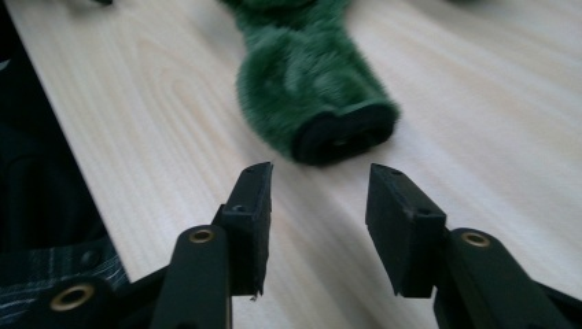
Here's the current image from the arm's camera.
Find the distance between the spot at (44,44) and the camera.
22.4 cm.

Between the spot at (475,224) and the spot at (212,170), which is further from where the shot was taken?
The spot at (212,170).

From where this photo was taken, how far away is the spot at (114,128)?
17.5 cm.

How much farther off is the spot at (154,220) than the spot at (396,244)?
6.9 cm.

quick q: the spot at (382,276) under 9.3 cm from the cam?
Nope.

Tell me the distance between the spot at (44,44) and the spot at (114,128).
11.8 cm.

